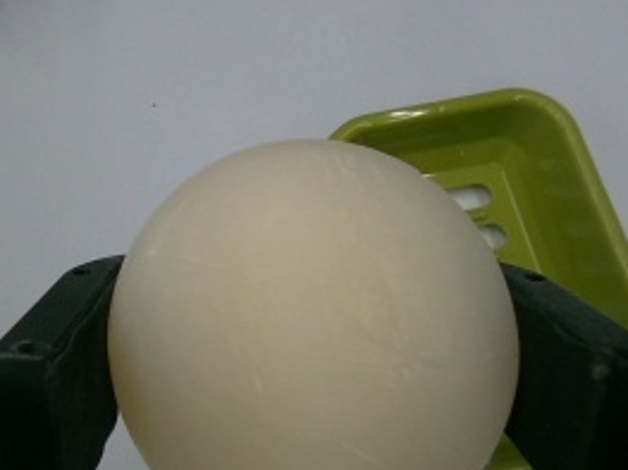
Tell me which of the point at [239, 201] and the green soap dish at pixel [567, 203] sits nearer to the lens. point at [239, 201]
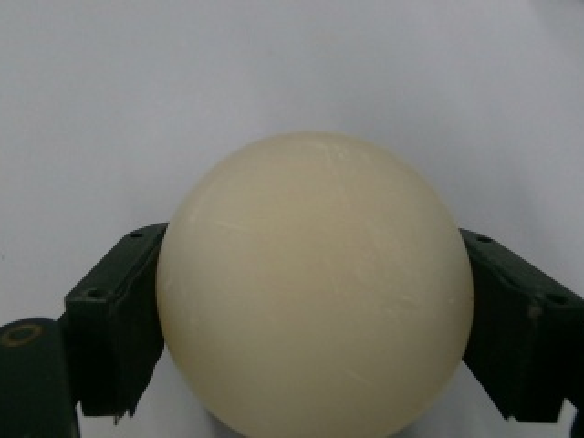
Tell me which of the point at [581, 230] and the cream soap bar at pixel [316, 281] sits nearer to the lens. cream soap bar at pixel [316, 281]
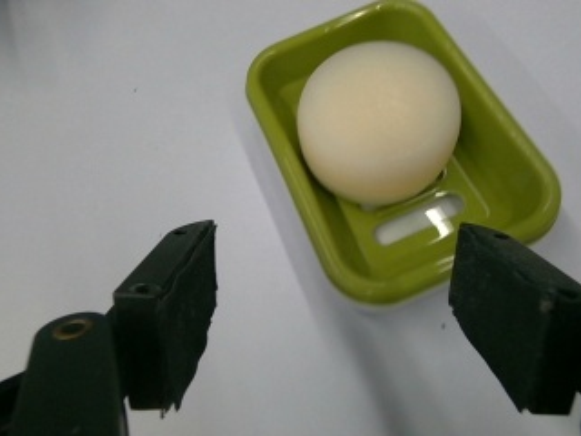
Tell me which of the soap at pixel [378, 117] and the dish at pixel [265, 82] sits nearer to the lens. soap
